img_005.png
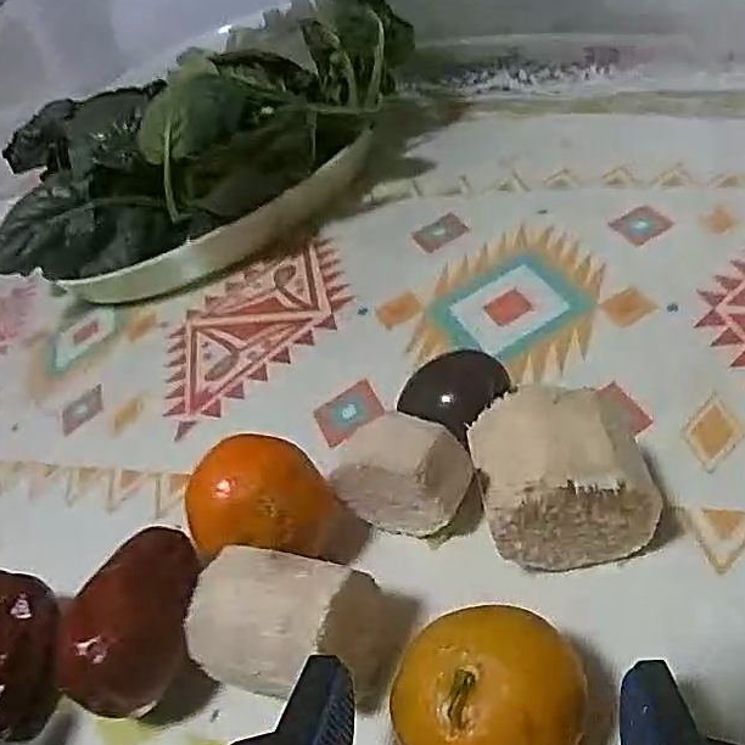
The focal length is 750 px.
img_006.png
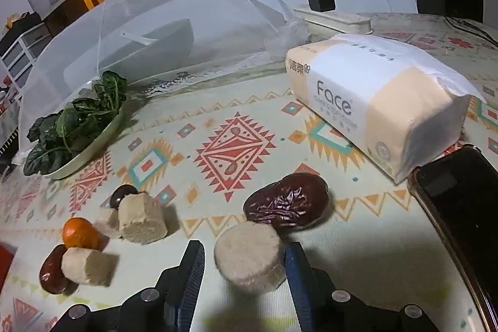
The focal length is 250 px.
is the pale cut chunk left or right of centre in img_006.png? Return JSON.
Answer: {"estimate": "left"}
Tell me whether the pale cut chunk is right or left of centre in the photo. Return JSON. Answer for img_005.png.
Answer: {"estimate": "right"}
